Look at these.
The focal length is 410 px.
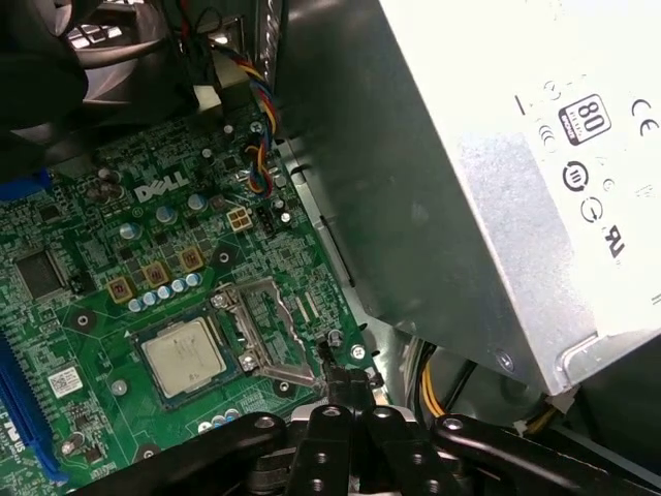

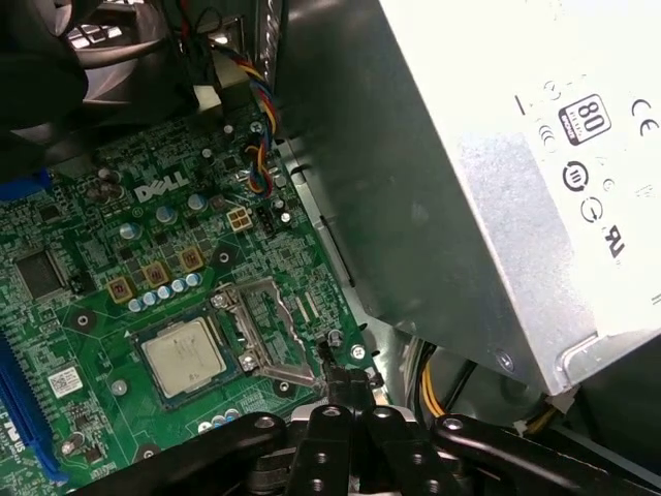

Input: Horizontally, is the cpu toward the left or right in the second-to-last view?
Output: left
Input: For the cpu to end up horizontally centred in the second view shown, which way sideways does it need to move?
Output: right
